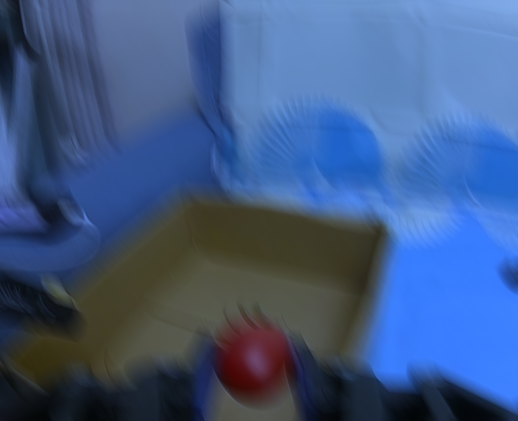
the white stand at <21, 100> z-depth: 75.0 cm
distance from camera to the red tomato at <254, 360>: 11.9 cm
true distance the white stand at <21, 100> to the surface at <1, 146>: 36.1 cm
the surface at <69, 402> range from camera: 7.3 cm
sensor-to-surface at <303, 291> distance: 49.9 cm
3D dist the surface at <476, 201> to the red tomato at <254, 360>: 70.1 cm
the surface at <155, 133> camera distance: 75.3 cm
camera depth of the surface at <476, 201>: 67.9 cm
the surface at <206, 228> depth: 55.6 cm
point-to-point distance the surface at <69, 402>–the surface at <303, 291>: 44.2 cm
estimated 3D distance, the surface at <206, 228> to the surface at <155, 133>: 29.6 cm
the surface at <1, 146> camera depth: 100.9 cm
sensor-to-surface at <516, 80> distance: 58.9 cm
